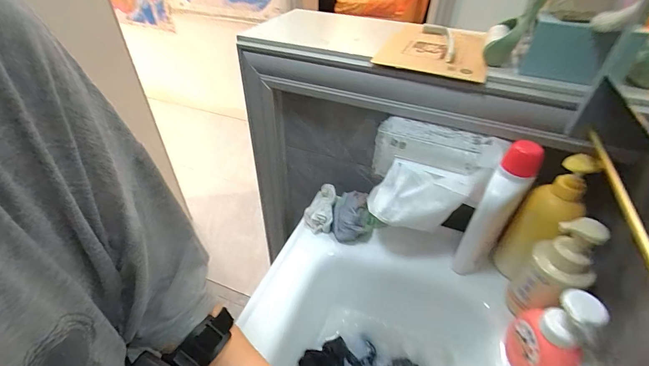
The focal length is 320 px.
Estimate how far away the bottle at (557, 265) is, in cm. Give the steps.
Opposite edges: (509, 310), (606, 227)
Physical size ≈ 18.2 cm
Size in pixels = √((606 - 509)² + (310 - 227)²) = 128 px
Depth = focal length · physical size / size in pixels = 320 · 18.2 / 128 = 45.5 cm
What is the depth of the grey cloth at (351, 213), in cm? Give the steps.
Opposite edges: (351, 191), (351, 242)
Physical size ≈ 10.6 cm
Size in pixels = 242 - 191 = 51 px
Depth = focal length · physical size / size in pixels = 320 · 10.6 / 51 = 66.5 cm
